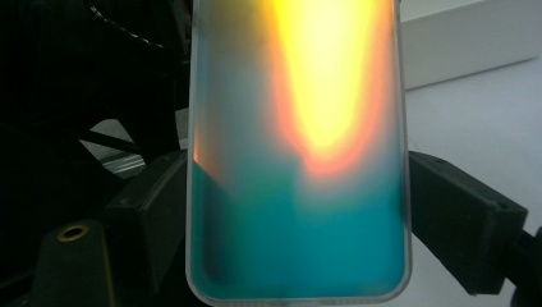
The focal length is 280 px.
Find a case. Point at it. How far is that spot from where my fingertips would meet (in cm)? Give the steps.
Where the fingertips would meet: at (292, 169), depth ~ 11.2 cm
Case: at (297, 150), depth ~ 8.2 cm
Ahead = object depth - fingertip depth = 8.2 - 11.2 = -3.0 cm
Right of the fingertips ~ -0.1 cm
Down from the fingertips ~ -0.7 cm
Straight-line distance = sqrt(ahead**2 + right**2 + down**2) = sqrt((-3.0)**2 + (-0.1)**2 + (-0.7)**2) = 3.1 cm
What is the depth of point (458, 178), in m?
0.07
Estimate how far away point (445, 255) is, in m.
0.07
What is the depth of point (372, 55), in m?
0.09
